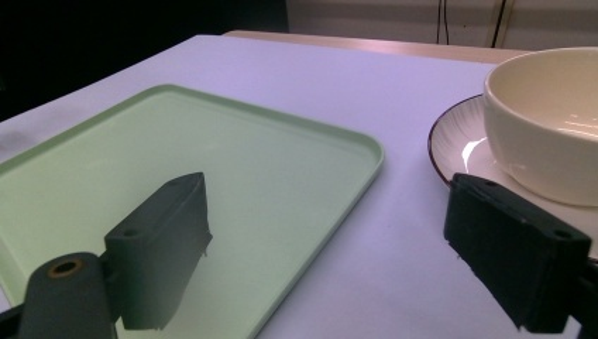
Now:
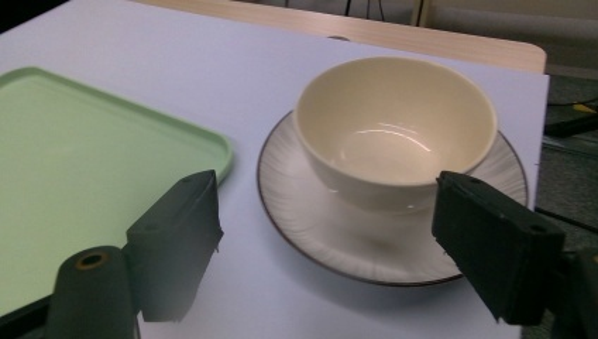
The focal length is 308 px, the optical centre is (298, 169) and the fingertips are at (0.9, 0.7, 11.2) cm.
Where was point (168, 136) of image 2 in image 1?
[307, 138]
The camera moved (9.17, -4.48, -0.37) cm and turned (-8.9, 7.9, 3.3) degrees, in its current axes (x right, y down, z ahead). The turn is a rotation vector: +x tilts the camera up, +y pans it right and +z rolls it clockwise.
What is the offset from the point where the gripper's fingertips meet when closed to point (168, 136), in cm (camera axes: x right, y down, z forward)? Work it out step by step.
Same point in image 1: (307, 138)
Lens distortion: small
With the camera's turn undone = (307, 138) rotated by (8.9, -7.9, -3.3) degrees = (261, 89)
Parallax in x = 261 - 168 = 93 px
Pixels from centre = 261 - 298 = -37 px
Depth = (focal length * move right - pixels from centre * move ahead) / parallax = (308 * 9.17 - (-37) * (-0.37)) / 93 = (2824.36 - 13.69) / 93 = 2810.67 / 93 = 30.2 cm
Right of the camera = (x - centre x) * depth / focal length = (168 - 298) * 30.2 / 308 = -12.7 cm
Down from the camera = (y - centre y) * depth / focal length = (136 - 169) * 30.2 / 308 = -3.2 cm
From the fingertips = (right, down, depth) - fingertips = (-12.7, -3.2, 30.2) - (0.9, 0.7, 11.2) = (-13.6, -3.9, 19.0) cm
Would the fingertips close on that exact spot? no
